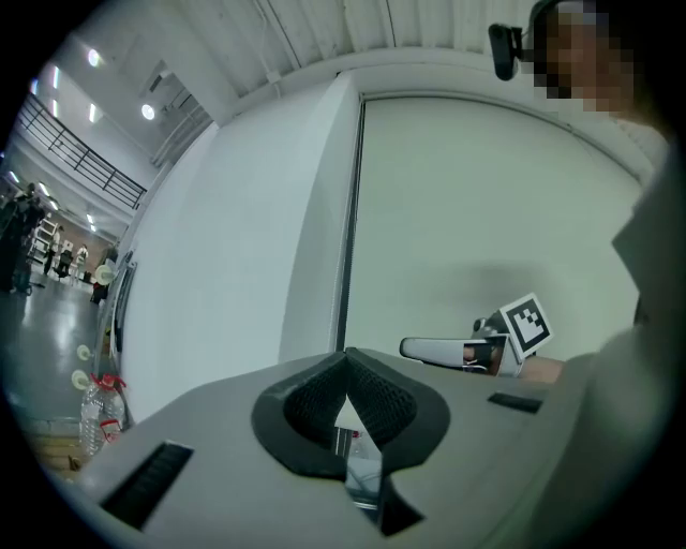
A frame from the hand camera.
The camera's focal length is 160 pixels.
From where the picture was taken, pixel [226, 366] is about 20.4 centimetres away.
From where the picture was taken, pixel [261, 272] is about 23.5 centimetres away.
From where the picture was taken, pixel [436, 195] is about 40.7 centimetres away.
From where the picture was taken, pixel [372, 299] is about 37.5 centimetres away.
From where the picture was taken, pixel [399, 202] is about 43.2 centimetres away.
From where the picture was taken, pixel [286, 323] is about 22.0 centimetres away.
